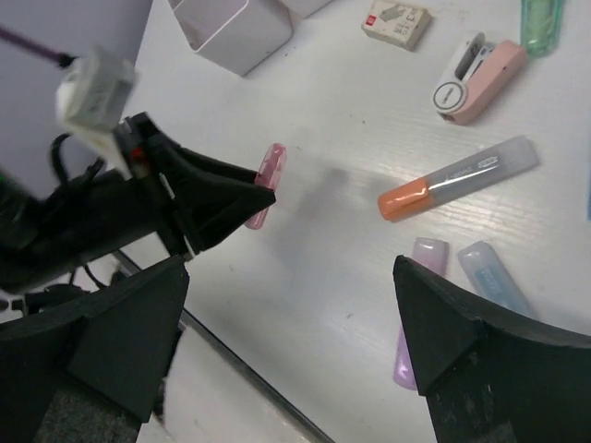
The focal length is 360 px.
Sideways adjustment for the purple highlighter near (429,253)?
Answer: Close to 10.3 cm to the right.
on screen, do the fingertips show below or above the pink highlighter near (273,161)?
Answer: The fingertips appear below the pink highlighter near (273,161) in the photo.
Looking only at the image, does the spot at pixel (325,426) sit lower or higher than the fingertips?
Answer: The spot at pixel (325,426) is lower in the image.
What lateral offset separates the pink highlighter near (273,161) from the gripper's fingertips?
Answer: Approximately 2.3 cm to the left.
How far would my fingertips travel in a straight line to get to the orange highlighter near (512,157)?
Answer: Around 19.2 cm, I'd say.
